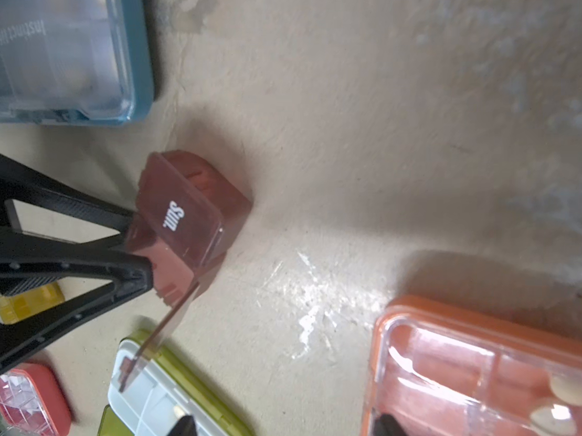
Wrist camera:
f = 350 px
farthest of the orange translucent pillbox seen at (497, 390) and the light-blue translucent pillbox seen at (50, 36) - the light-blue translucent pillbox
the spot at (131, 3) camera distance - 13.3 cm
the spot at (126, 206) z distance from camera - 18.6 cm
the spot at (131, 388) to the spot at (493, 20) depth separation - 10.3 cm
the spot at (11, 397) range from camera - 30.4 cm
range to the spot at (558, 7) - 9.0 cm
